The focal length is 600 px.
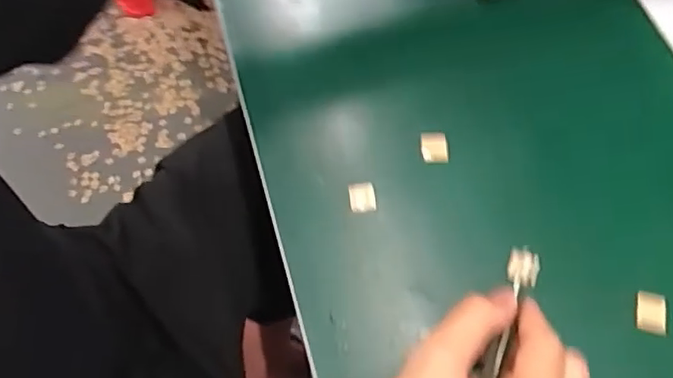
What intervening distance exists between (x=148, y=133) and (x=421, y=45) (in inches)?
37.48

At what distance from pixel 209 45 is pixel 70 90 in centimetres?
32.9

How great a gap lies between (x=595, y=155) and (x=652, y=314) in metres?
0.161

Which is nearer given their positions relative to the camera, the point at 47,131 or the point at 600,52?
the point at 600,52

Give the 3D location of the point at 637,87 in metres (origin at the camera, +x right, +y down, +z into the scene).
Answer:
(0.217, -0.073, 0.431)

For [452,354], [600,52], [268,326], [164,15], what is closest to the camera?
[452,354]

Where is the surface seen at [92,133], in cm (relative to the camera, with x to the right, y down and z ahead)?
(-53.6, -12.1, 131.8)

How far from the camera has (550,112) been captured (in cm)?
47.0

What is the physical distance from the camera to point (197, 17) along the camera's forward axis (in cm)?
144.5

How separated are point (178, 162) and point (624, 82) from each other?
15.68 inches

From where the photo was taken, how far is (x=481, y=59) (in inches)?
18.88

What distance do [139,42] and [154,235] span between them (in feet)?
3.345

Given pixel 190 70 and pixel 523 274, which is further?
pixel 190 70

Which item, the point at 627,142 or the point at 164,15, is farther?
the point at 164,15

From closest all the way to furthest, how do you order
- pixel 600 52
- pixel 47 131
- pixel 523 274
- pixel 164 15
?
pixel 523 274, pixel 600 52, pixel 47 131, pixel 164 15

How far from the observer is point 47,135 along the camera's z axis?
1.311m

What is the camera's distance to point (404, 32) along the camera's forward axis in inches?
19.30

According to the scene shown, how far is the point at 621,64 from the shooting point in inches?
17.00

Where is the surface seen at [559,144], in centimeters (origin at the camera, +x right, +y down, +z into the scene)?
(17.7, -3.5, 47.5)

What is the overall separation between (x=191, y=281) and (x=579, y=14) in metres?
0.373

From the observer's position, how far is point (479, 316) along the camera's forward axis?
0.291 meters

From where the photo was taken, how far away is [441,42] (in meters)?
0.485

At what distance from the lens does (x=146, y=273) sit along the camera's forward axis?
0.514 m
